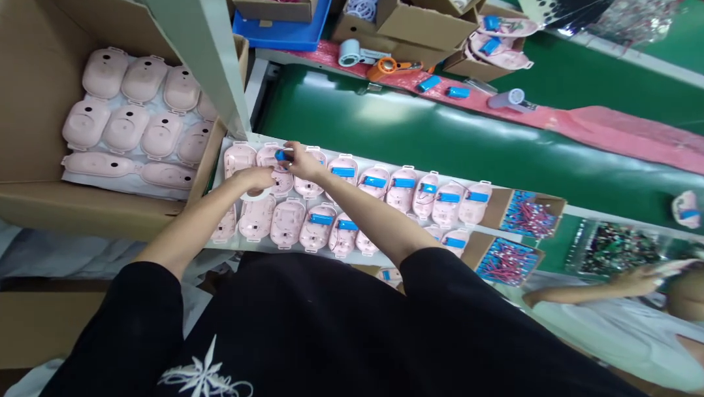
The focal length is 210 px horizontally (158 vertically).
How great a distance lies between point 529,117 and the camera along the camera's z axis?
3.076 ft

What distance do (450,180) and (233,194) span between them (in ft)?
2.306

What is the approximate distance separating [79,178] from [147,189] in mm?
205

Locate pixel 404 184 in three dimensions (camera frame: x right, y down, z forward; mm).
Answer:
(150, -62, 746)

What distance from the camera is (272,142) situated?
1.719 ft

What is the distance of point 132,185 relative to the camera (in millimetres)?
442

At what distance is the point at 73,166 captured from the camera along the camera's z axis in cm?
35.8

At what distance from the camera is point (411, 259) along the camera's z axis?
36.9cm

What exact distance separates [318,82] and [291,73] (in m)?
0.146

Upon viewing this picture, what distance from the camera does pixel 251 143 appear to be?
51.2cm

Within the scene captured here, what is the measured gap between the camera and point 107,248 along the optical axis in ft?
2.171

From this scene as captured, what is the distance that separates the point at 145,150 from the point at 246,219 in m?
0.415

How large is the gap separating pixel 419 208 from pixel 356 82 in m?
0.580

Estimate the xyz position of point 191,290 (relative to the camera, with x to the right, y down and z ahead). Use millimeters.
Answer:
(-792, 626, 880)

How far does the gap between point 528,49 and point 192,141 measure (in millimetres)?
1252

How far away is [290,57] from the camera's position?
0.541m

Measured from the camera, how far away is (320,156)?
594 millimetres

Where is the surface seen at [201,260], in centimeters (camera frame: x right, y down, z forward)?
(-75.5, 42.9, 89.7)
